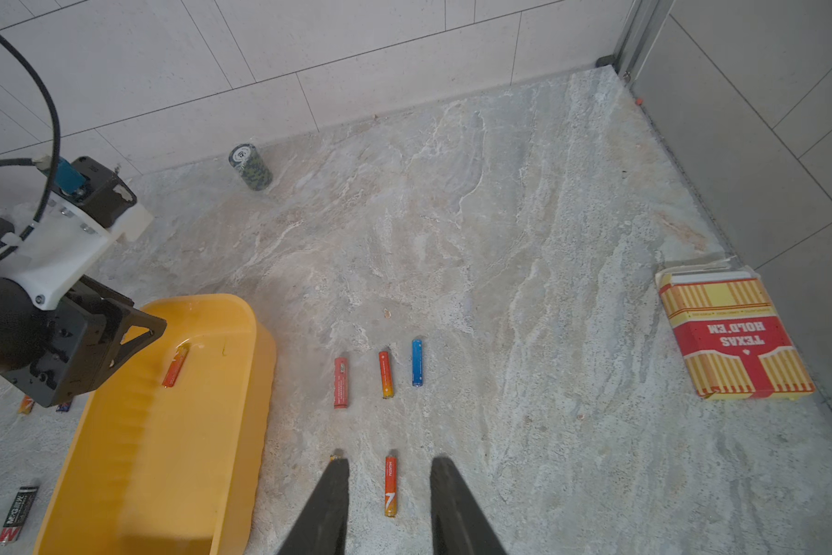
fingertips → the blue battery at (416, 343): 22.8 cm
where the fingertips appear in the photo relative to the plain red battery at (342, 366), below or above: below
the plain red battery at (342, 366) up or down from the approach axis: down
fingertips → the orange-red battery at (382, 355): 22.9 cm
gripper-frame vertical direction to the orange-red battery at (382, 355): down
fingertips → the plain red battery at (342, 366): 23.6 cm
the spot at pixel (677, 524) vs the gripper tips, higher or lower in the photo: lower
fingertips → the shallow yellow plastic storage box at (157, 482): 35.5 cm
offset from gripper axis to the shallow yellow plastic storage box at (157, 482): left by 24.1 cm / down by 21.9 cm
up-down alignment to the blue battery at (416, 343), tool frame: down by 9.9 cm
